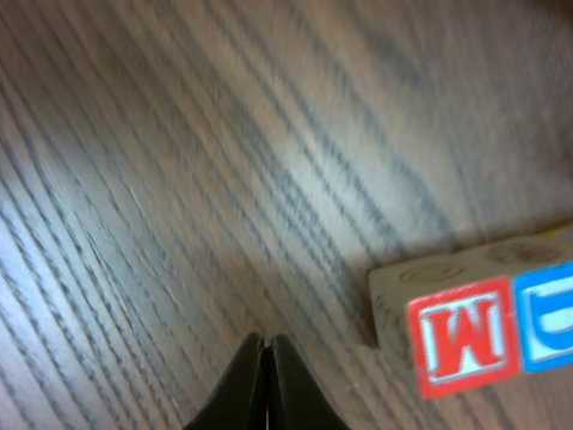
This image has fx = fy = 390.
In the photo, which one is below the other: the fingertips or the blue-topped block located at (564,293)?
the fingertips
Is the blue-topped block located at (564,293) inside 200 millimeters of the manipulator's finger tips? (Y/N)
Y
